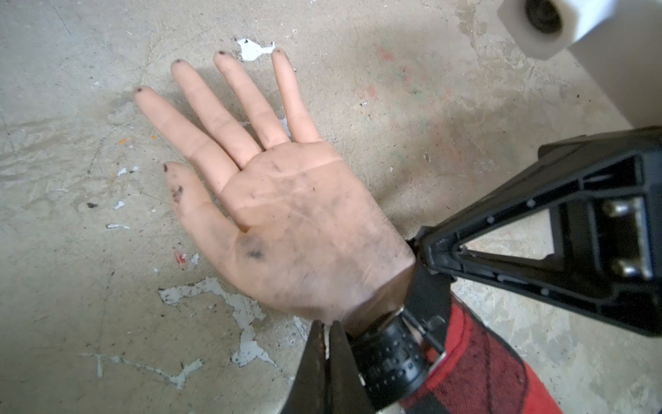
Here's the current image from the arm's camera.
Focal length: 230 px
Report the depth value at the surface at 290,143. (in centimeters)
14.0 cm
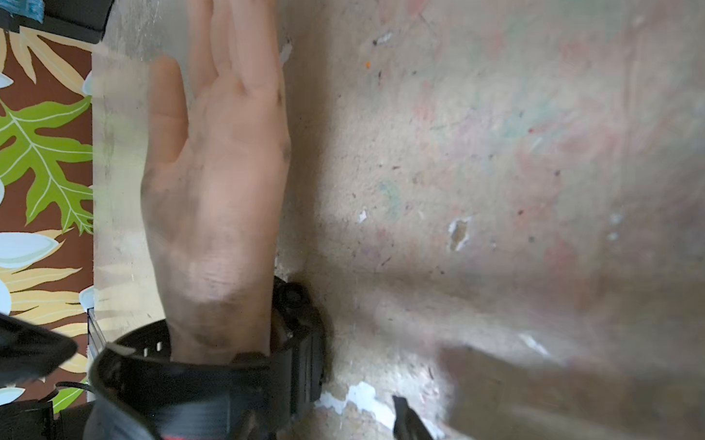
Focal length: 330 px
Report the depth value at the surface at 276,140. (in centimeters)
11.5 cm
